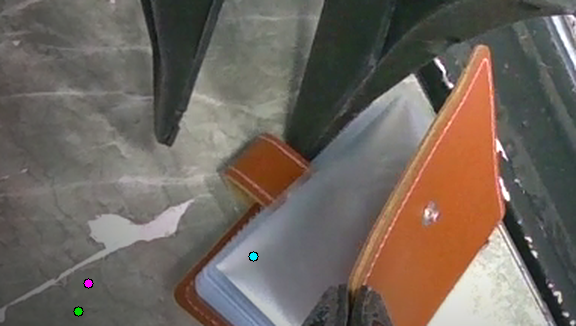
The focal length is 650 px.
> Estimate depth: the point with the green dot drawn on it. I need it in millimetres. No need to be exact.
216
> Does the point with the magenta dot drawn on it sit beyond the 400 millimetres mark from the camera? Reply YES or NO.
NO
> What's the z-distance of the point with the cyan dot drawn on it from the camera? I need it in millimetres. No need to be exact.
207
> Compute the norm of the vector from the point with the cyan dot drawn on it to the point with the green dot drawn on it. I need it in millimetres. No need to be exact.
59
